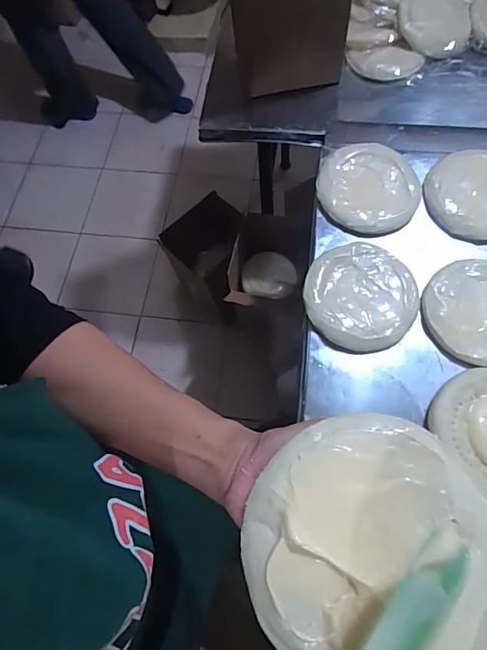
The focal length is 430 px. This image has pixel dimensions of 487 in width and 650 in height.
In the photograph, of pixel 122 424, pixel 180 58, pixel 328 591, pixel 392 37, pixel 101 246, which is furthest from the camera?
pixel 180 58

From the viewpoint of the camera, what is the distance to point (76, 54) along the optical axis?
2074 mm

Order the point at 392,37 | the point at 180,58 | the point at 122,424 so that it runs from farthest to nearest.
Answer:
the point at 180,58 > the point at 392,37 > the point at 122,424

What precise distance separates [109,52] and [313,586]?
2203 mm

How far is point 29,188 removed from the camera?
70.52 inches

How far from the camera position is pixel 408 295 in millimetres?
553

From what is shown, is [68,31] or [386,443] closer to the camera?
[386,443]

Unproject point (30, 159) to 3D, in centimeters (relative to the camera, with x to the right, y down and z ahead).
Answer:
(-87.1, -68.6, 181.8)

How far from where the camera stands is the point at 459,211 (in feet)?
1.913

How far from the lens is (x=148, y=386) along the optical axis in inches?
12.62

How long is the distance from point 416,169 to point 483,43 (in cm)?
36.9

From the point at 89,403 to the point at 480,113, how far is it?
0.808 meters

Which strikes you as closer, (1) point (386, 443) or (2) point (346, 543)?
(2) point (346, 543)

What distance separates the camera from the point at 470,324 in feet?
1.714

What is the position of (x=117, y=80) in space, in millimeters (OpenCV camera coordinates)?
(-552, -1094, 1943)

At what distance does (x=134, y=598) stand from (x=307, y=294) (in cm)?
39.9

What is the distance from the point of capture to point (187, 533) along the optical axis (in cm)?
41.9

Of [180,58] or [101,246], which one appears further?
[180,58]

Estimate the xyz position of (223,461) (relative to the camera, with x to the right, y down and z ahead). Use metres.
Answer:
(-0.012, 0.090, 0.283)

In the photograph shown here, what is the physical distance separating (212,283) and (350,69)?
608 mm

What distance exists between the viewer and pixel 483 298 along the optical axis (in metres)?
0.536

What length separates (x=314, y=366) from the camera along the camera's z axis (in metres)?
0.543
